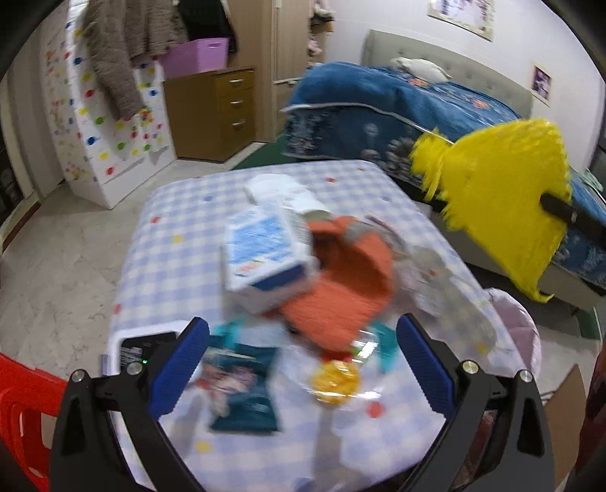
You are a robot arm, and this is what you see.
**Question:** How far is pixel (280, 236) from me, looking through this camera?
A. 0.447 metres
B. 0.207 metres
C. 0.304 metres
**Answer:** B.

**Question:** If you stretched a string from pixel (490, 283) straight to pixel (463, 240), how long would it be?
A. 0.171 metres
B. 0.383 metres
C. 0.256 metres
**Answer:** B.

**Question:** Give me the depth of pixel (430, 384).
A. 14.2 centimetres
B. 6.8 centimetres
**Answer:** B.

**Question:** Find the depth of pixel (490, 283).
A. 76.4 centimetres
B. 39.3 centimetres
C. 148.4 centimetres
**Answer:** A.

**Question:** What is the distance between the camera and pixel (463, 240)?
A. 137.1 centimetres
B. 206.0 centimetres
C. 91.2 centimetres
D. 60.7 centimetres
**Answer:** D.

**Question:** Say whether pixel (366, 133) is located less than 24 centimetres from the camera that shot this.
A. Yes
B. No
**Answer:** B.

